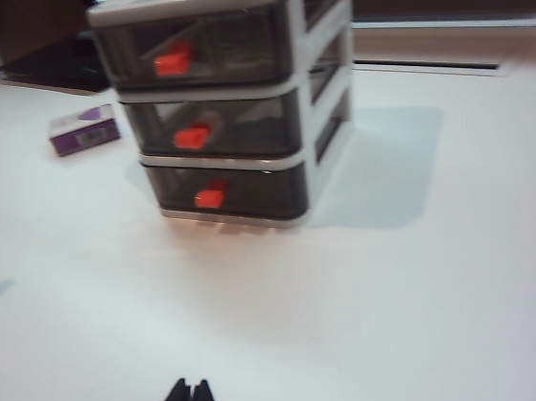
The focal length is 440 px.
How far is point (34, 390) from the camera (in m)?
0.242
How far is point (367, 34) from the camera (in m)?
0.614
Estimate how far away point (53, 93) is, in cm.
70.6
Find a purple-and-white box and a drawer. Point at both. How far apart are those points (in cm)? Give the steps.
Purple-and-white box: at (74, 133), depth ~ 48.6 cm
Drawer: at (274, 195), depth ~ 30.2 cm
Offset in the image plane ~ 22.2 cm
Depth offset = 48.6 - 30.2 = 18.4 cm
Total distance = sqrt(offset in the image plane**2 + depth offset**2) = sqrt(22.2**2 + 18.4**2) = 28.8 cm
